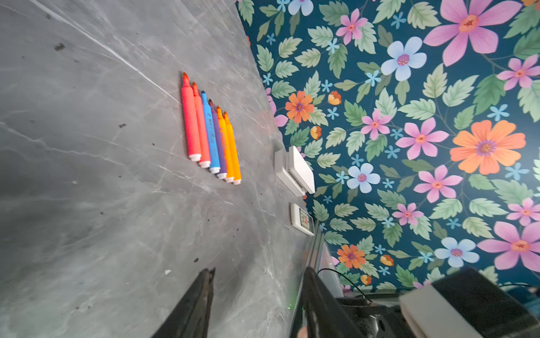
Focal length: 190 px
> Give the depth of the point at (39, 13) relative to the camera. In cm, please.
The point at (39, 13) sits about 15.4 centimetres away.
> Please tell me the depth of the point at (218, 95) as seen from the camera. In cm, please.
Roughly 34.3 centimetres.
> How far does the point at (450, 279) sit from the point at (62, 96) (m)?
About 0.297 metres apart.
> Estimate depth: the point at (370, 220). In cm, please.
Around 59.6 centimetres.
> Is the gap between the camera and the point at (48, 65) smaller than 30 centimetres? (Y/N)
Y
